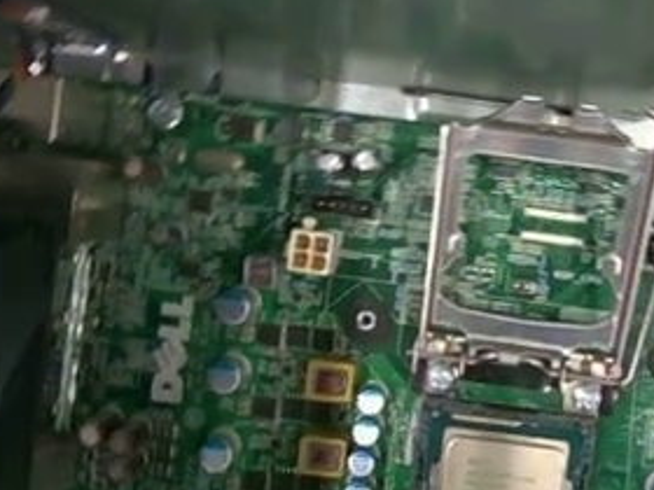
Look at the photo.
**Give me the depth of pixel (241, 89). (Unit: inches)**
9.2 in

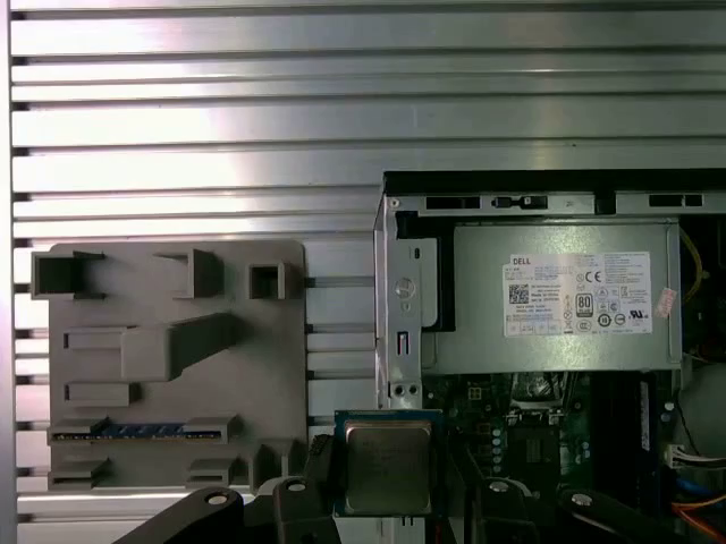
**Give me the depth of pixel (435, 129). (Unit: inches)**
15.3 in

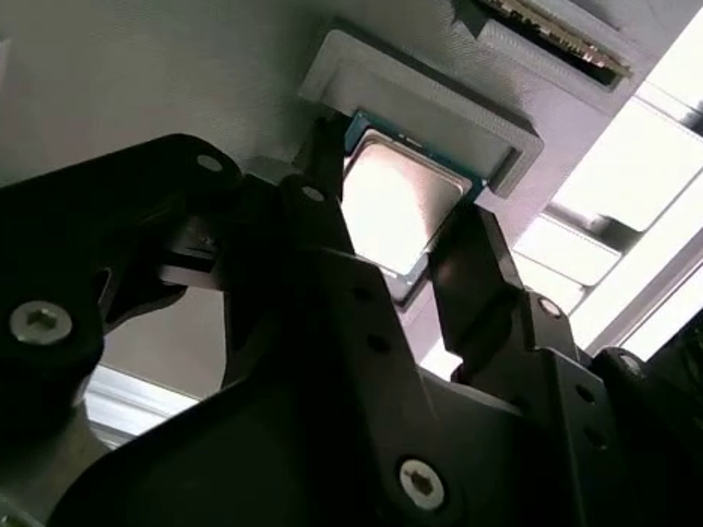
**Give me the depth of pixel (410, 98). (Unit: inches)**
5.4 in

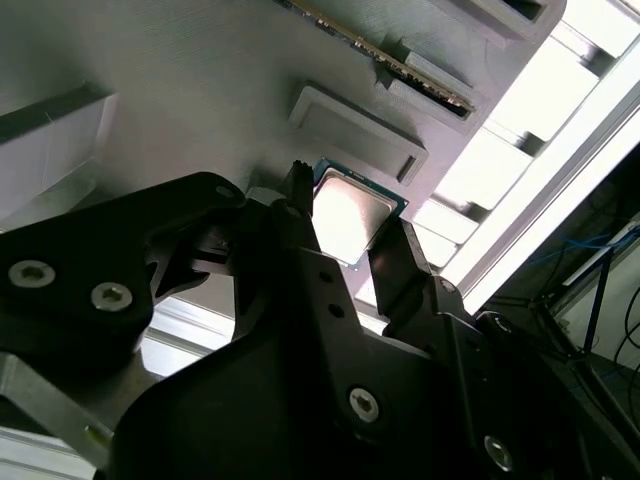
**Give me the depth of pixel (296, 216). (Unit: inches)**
4.5 in

